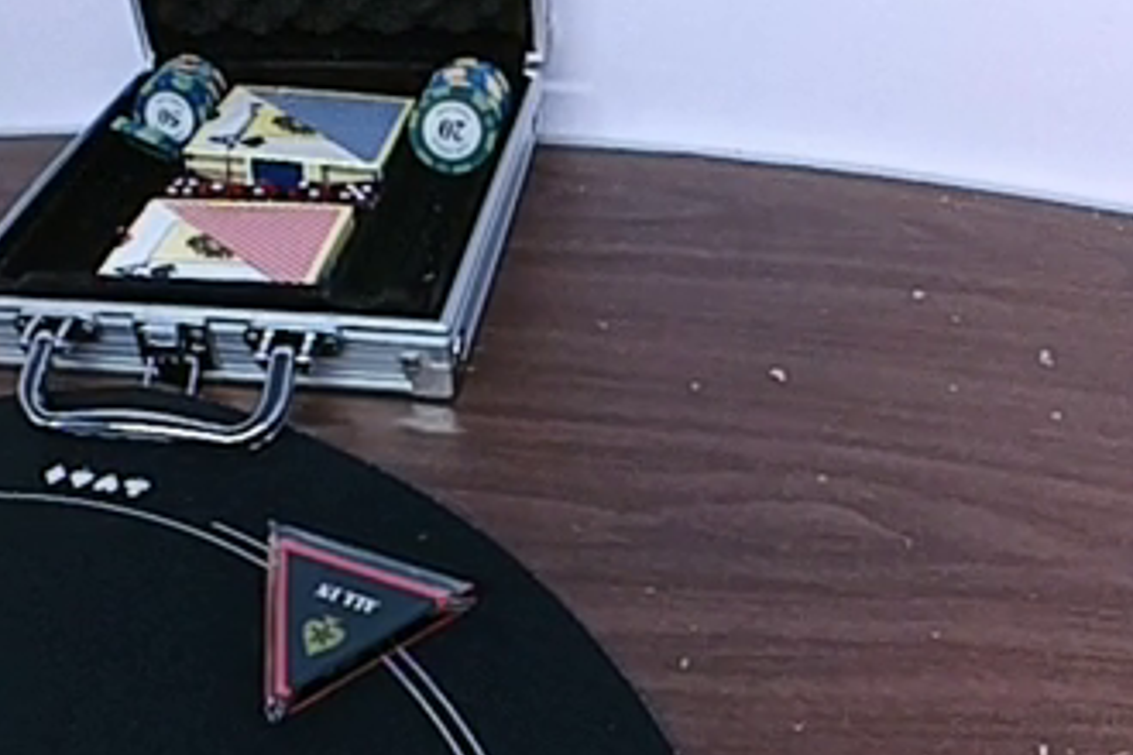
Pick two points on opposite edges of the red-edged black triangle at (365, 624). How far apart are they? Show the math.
Actual span ≈ 5.0 cm
Edges: (270, 622), (442, 627)
Span in pixels = √((442 - 270)² + (627 - 622)²) = 172 px
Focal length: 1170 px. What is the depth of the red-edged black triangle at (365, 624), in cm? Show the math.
Distance = focal length × actual span / span in pixels = 1170 × 5.0 / 172 = 34.0 cm
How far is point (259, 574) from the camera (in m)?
0.34
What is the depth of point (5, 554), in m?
0.35
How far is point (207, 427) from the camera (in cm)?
37.8
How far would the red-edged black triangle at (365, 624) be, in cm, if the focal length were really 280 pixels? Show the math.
Distance = focal length × actual span / span in pixels = 280 × 5.0 / 172 = 8.1 cm
